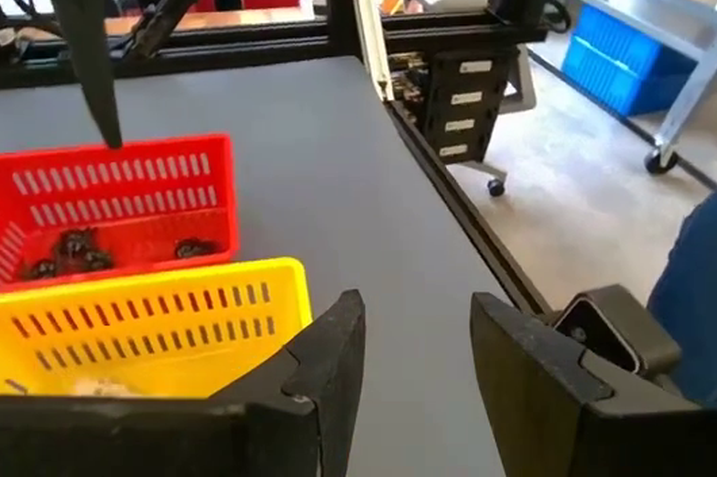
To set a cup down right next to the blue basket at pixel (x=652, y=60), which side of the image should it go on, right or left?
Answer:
Right
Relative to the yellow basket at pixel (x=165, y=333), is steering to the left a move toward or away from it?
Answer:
Toward
